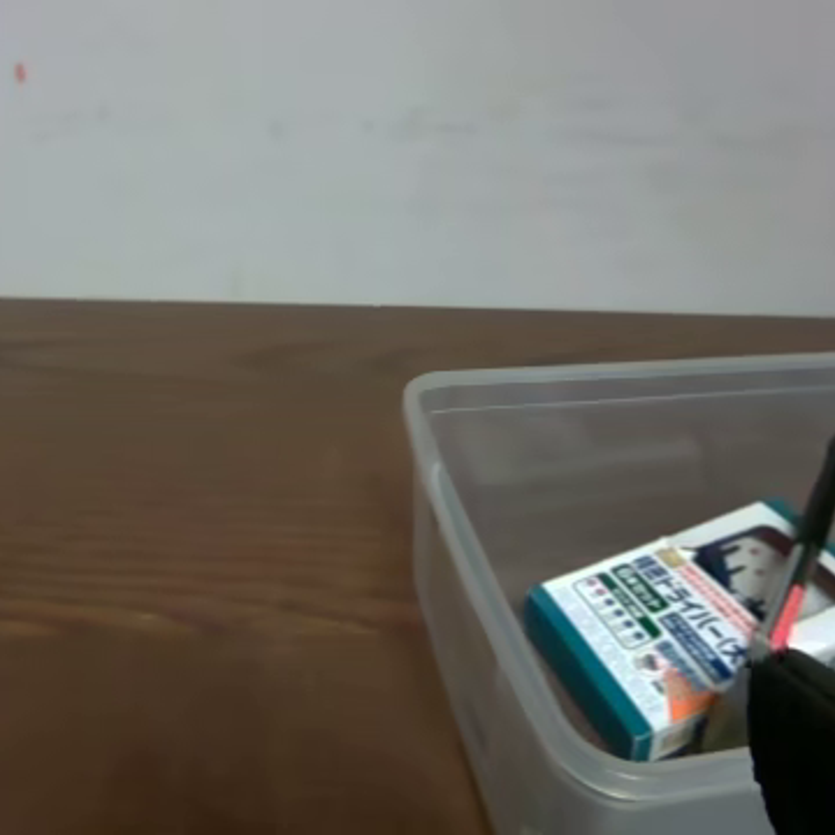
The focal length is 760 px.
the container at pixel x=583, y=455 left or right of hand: right
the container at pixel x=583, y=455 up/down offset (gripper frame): down: 9.6 cm
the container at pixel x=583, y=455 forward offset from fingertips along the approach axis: 23.4 cm
